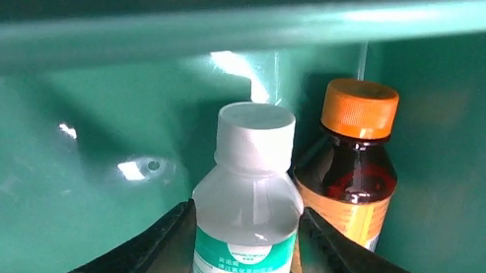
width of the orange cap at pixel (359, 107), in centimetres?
2.7 centimetres.
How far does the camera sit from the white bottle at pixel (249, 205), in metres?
0.139 metres.
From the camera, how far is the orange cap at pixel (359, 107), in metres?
0.145 metres.
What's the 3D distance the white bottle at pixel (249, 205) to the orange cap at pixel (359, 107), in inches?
2.2 inches.
